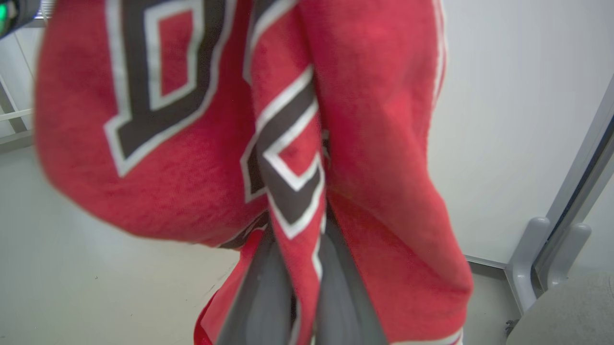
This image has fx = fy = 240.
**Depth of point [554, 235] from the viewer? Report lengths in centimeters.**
52.2

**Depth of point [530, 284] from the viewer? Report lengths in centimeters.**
54.5

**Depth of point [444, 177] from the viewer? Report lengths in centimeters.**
55.9

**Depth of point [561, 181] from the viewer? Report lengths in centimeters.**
46.5

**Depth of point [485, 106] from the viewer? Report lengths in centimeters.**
46.6

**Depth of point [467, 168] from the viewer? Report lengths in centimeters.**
53.0

